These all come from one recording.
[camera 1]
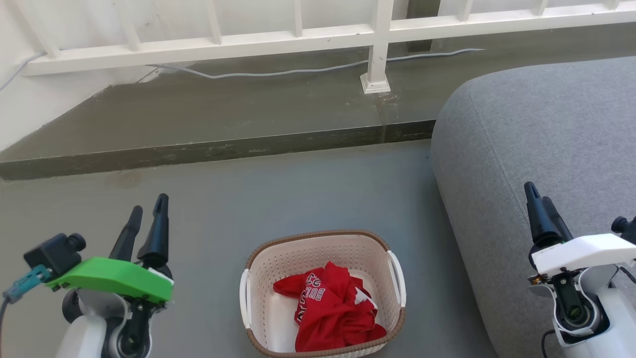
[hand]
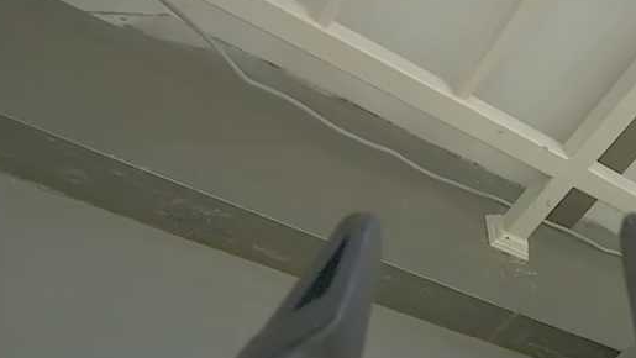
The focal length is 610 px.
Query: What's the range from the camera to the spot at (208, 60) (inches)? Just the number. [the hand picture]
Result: 35.8
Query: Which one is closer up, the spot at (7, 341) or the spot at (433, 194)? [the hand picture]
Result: spot at (7, 341)
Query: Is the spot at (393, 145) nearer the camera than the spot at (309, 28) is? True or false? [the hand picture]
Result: false
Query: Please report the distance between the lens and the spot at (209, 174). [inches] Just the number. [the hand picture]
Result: 29.2
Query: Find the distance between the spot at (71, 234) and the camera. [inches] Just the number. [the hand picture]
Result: 27.6
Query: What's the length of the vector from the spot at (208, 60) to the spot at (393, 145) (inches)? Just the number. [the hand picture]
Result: 11.4
